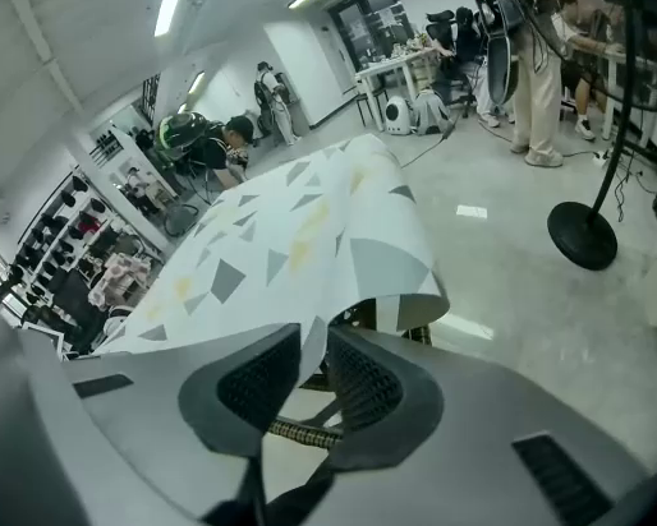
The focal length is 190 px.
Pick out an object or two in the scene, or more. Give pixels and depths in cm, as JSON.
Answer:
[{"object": "tablecloth", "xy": [285, 231], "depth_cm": 33.2}]

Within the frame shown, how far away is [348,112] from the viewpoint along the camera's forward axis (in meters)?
3.37

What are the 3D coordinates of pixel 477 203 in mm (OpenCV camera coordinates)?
(955, -340, 1038)

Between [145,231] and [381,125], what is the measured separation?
4.05 metres

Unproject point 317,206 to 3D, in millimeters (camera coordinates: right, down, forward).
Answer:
(-19, -104, 342)

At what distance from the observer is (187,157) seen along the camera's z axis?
1.14m

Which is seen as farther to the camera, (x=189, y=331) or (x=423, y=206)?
(x=423, y=206)

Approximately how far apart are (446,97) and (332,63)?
11.133 feet

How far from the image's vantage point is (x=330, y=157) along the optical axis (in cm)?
44.5

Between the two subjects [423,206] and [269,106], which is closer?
[423,206]

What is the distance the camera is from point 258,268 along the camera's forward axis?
310 millimetres

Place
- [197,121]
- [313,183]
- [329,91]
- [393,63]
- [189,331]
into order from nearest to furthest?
[189,331], [313,183], [197,121], [393,63], [329,91]

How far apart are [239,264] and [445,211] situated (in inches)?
49.22

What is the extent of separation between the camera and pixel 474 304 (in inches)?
31.14

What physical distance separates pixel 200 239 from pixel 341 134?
9.730ft

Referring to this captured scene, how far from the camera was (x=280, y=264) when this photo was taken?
0.29 m

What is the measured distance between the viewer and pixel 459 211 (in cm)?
107.2

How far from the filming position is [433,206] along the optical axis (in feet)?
3.87
